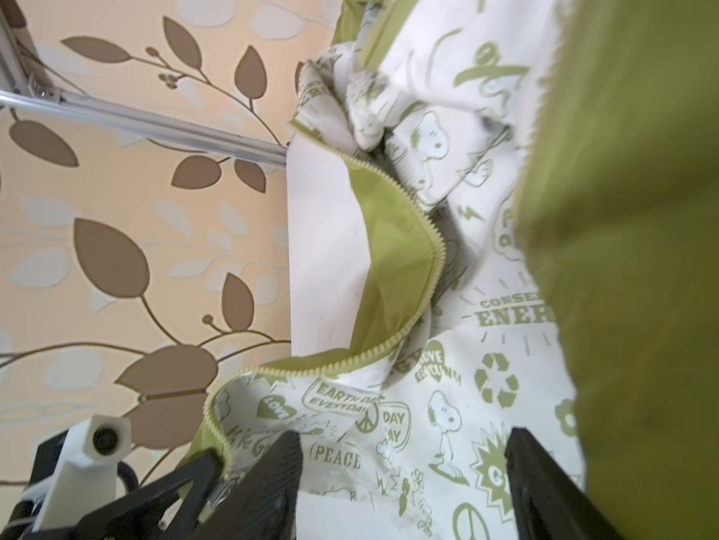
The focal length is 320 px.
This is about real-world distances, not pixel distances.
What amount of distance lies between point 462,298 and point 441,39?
134 millimetres

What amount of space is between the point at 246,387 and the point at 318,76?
25.0 cm

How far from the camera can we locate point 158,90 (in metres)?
0.625

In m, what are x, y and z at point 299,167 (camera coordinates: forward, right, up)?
(0.625, -0.107, 0.183)

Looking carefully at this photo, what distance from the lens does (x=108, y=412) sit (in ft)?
1.792

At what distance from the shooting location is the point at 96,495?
0.265 meters

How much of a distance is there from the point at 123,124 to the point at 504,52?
0.759 metres

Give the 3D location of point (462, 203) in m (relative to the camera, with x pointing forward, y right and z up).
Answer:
(0.188, 0.064, 0.038)

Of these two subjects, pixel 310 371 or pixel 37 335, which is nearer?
pixel 310 371

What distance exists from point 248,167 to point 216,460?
2.142ft

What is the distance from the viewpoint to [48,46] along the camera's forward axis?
55.1cm

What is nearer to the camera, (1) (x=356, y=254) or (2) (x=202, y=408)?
(1) (x=356, y=254)

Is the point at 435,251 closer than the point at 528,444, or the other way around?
the point at 528,444

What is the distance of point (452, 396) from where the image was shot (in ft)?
0.722

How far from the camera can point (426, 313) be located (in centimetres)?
22.1

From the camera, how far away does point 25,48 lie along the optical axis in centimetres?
55.6

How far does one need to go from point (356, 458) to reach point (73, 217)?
60.1 cm

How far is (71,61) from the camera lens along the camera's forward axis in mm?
573

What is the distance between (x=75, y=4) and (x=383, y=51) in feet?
1.934

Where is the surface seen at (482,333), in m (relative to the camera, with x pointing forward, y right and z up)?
(0.198, 0.081, -0.038)

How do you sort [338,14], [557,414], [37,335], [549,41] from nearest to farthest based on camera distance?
[549,41], [557,414], [338,14], [37,335]

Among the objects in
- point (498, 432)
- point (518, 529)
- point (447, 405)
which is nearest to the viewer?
point (518, 529)

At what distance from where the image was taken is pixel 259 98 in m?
0.642
